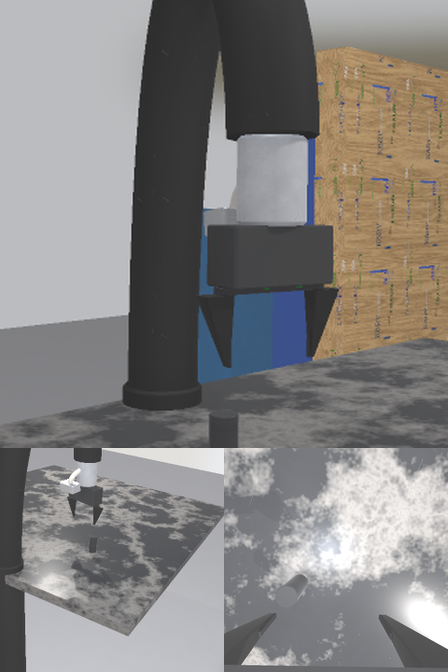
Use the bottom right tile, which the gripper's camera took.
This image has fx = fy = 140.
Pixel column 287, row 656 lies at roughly 8.5 in from the camera.
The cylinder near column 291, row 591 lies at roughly 5.7 in from the camera.
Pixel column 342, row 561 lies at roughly 7.7 in from the camera.
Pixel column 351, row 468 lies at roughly 7.1 in from the camera.
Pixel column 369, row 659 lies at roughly 8.5 in from the camera.
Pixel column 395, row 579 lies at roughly 7.8 in from the camera.
